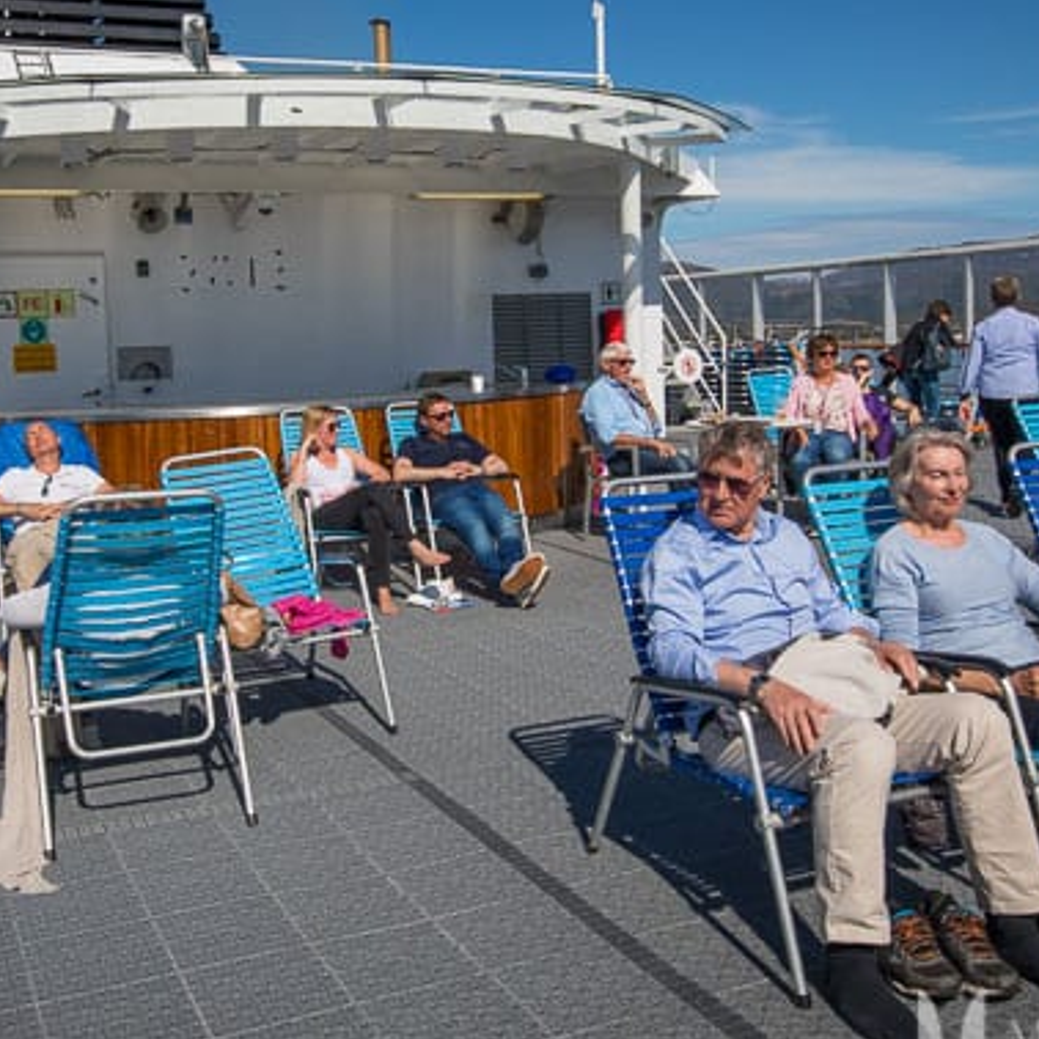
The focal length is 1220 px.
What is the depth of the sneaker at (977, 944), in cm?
259.8
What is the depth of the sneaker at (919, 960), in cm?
256.3
